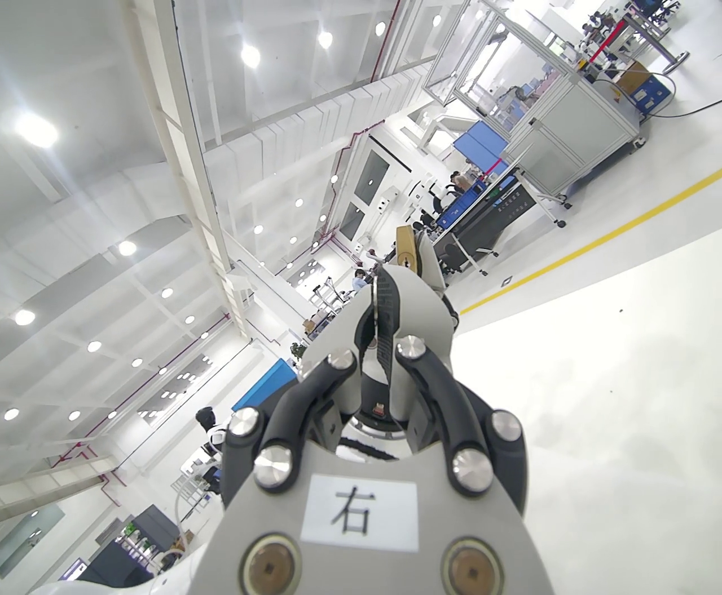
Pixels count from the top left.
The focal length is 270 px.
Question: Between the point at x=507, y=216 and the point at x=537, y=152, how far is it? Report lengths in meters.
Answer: Close to 0.57 meters.

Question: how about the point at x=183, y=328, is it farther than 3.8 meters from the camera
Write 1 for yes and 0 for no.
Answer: 1

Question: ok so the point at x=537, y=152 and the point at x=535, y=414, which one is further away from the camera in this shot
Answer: The farther one is the point at x=537, y=152.

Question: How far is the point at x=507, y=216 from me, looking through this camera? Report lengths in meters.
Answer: The camera is 2.47 meters from the point at x=507, y=216.

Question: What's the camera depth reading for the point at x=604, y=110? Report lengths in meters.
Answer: Somewhere near 1.82 meters.

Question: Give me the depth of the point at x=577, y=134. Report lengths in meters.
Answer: Estimated at 2.02 meters.

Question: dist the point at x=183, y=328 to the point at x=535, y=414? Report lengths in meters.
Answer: Straight line: 6.17 meters.

